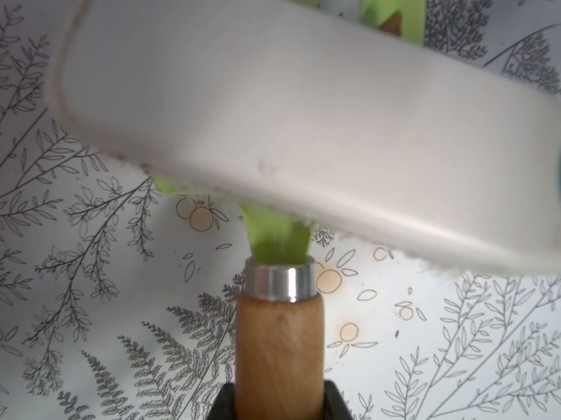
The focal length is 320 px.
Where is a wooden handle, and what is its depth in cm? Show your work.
Pixel: (280, 330)
Opposite edges: (234, 397), (323, 397)
Apparent span = 323 - 234 = 89 px
True span ≈ 2.1 cm
Depth = focal length * true span / apparent span = 320 * 2.1 / 89 = 7.6 cm
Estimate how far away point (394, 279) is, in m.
0.139
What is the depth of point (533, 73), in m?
0.127
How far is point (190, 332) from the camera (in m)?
0.141
